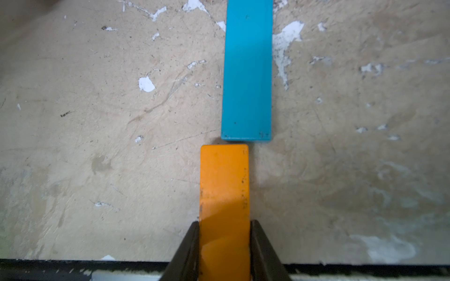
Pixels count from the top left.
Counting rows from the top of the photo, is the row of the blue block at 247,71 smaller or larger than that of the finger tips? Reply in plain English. The row number is smaller for the blue block at 247,71.
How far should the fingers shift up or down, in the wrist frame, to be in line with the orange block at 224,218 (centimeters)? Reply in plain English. To bring the jaws onto the orange block at 224,218 vertically in the wrist view, the gripper should travel 1.3 centimetres up.
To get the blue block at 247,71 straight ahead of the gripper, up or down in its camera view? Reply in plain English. For the jaws to point directly at the blue block at 247,71, the camera frame direction is up.
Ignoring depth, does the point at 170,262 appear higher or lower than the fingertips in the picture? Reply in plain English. The point at 170,262 is lower in the picture.
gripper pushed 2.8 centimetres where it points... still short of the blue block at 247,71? Yes.
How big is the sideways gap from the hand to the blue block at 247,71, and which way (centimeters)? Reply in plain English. To be in line with the blue block at 247,71, the fingertips should slide 1.4 centimetres to the right.
